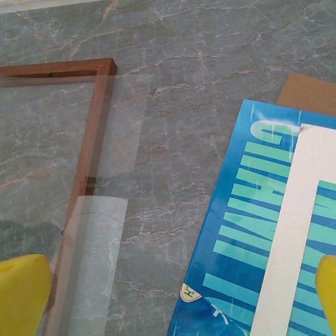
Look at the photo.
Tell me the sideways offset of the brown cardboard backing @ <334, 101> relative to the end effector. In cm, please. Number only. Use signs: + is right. +14.3
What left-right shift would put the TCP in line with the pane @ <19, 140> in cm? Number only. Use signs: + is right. -19.1
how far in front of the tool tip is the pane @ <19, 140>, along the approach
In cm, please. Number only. 23.1
